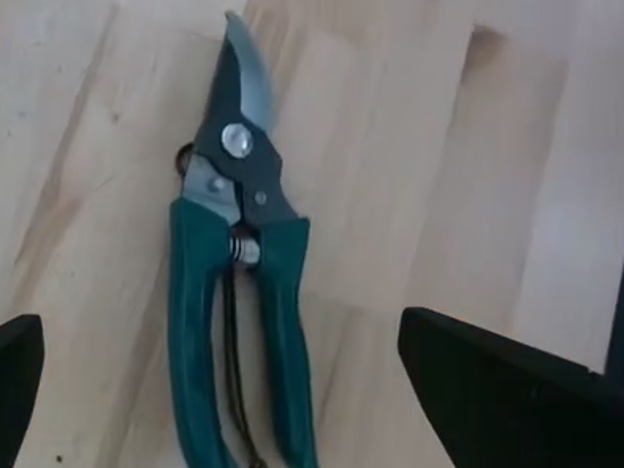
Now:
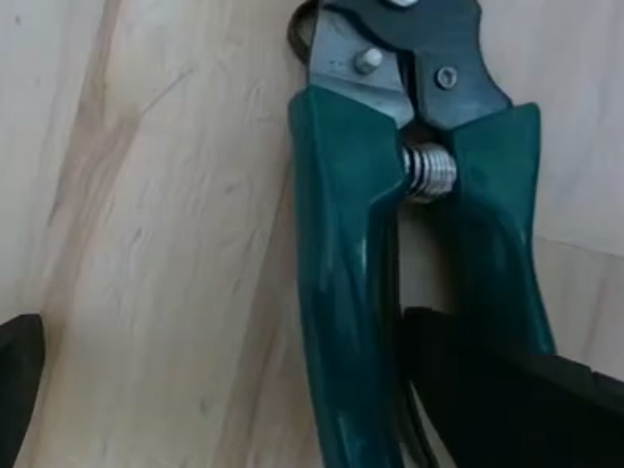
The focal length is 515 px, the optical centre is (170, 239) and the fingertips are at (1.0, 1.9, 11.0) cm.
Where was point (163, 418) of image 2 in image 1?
[78, 394]
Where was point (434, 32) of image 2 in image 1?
[254, 172]
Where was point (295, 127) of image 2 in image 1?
[171, 220]
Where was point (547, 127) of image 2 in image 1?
[314, 231]
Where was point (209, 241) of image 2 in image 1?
[116, 283]
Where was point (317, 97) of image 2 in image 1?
[184, 205]
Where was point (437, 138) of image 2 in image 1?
[253, 232]
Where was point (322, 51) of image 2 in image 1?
[191, 177]
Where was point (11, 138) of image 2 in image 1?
out of view
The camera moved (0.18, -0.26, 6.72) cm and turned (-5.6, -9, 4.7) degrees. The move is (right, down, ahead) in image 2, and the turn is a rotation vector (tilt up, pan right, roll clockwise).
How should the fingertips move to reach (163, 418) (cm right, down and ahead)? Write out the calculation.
Same point in image 1: (78, 394)
Lens distortion: small
Corrected for the turn = (78, 394) rotated by (5.6, 9, -4.7) degrees = (171, 342)
Disparity in y = 342 - 418 = -76 px
Pixels from centre = 342 - 239 = 103 px
Depth = (focal length * move down - pixels from centre * move ahead) / disparity = (515 * (-0.26) - 103 * 6.72) / (-76) = (-133.9 - 692.16) / (-76) = -826.06 / (-76) = 10.9 cm
Right of the camera = (x - centre x) * depth / focal length = (163 - 170) * 10.9 / 515 = -0.1 cm
Down from the camera = (y - centre y) * depth / focal length = (418 - 239) * 10.9 / 515 = 3.8 cm
Offset = (right, down, depth) - fingertips = (-0.1, 3.8, 10.9) - (1.0, 1.9, 11.0) = (-1.1, 1.9, -0.1) cm
Between the fingers? maybe
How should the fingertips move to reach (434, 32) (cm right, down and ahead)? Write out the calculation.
Same point in image 1: (254, 172)
Lens distortion: small
Corrected for the turn = (254, 172) rotated by (5.6, 9, -4.7) degrees = (334, 106)
Disparity in x = 334 - 434 = -100 px
Pixels from centre = 334 - 170 = 164 px
Depth = (focal length * move right - pixels from centre * move ahead) / disparity = (515 * 0.18 - 164 * 6.72) / (-100) = (92.7 - 1102.08) / (-100) = -1009.38 / (-100) = 10.1 cm
Right of the camera = (x - centre x) * depth / focal length = (434 - 170) * 10.1 / 515 = 5.2 cm
Down from the camera = (y - centre y) * depth / focal length = (32 - 239) * 10.1 / 515 = -4.1 cm
Offset = (right, down, depth) - fingertips = (5.2, -4.1, 10.1) - (1.0, 1.9, 11.0) = (4.2, -6.0, -0.9) cm
Between the fingers? no
